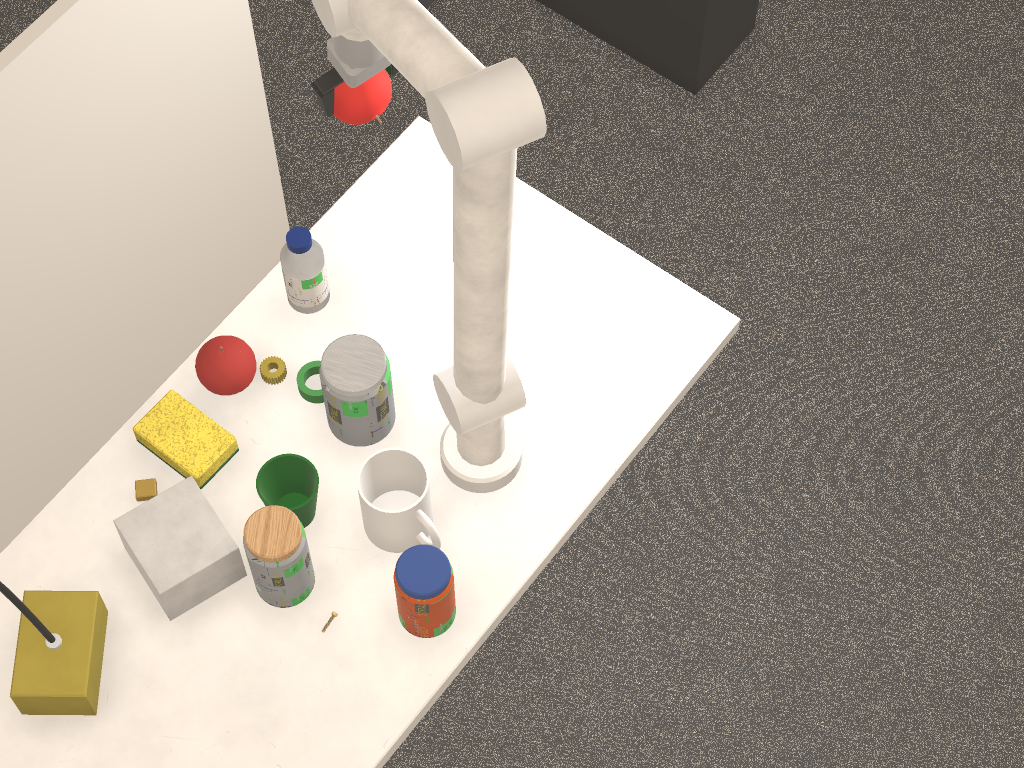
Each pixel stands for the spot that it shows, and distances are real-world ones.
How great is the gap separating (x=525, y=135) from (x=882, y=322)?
1875 mm

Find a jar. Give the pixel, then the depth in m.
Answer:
(357, 390), 2.226 m

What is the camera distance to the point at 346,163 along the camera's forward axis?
11.809 feet

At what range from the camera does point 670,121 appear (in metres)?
3.64

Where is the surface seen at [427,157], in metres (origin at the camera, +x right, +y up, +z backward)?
(-0.108, 0.290, -2.542)

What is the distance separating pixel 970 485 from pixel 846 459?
0.21 meters

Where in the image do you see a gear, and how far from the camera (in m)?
(270, 365), 2.388 m

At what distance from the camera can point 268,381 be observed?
237.9 centimetres

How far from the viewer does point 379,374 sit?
2234 mm

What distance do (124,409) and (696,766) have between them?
1.04m

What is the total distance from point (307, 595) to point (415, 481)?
0.586 ft

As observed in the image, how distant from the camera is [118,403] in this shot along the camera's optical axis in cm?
300.9

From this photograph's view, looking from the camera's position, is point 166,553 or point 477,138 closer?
point 477,138

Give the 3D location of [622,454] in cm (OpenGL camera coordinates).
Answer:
(13.0, -8.3, -234.2)

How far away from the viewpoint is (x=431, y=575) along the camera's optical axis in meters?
2.13

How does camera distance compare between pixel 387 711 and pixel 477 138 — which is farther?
pixel 387 711

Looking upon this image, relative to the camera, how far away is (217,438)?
7.599 feet

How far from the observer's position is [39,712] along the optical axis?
85.89 inches

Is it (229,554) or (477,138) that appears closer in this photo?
(477,138)
